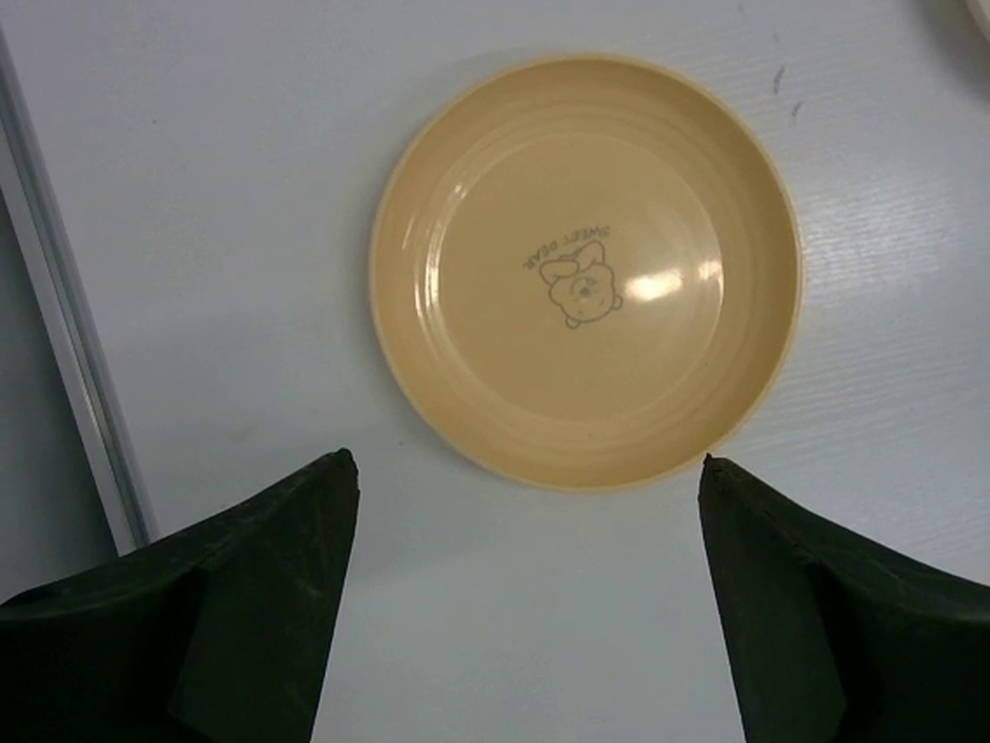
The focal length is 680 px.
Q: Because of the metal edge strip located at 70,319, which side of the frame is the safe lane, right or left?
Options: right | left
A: right
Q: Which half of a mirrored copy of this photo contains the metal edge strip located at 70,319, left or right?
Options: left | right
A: right
